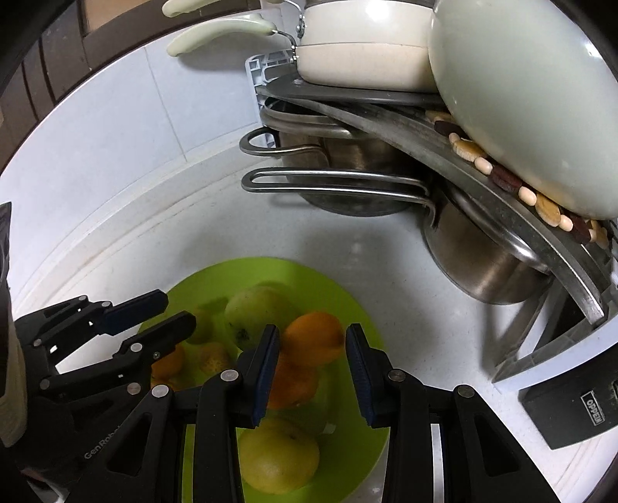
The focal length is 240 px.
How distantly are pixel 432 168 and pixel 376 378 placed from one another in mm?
102

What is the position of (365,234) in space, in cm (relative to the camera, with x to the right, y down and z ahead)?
(5.3, -3.2, 23.6)

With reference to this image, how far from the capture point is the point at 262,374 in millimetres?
81

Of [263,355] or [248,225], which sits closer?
[263,355]

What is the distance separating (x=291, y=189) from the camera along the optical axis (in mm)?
180

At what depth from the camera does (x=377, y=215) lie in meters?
0.246

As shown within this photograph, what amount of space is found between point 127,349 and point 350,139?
208 mm

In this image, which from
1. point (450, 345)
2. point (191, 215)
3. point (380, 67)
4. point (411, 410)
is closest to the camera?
point (411, 410)

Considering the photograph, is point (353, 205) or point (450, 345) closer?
point (450, 345)

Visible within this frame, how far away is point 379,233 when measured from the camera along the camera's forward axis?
0.235 m

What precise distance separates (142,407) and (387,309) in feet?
0.586

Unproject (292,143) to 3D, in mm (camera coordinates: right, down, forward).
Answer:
(-18, -111, 196)

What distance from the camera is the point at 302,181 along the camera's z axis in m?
0.193

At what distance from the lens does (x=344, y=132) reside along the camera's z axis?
0.159m

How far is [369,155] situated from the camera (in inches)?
7.17

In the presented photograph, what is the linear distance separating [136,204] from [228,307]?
26.3 centimetres

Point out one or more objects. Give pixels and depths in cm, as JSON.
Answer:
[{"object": "yellow-green fruit", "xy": [278, 452], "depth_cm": 9.2}]

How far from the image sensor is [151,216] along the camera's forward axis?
296mm
